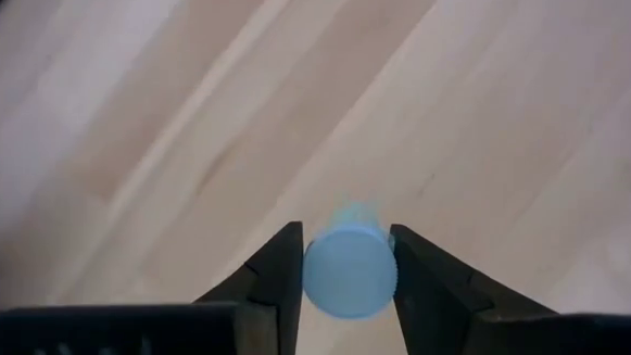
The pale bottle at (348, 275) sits 96 millimetres from the camera.
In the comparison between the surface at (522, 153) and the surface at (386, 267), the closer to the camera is the surface at (386, 267).
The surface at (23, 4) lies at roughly 249 millimetres from the camera.
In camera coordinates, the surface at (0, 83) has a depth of 251 millimetres.
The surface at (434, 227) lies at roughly 243 millimetres from the camera.
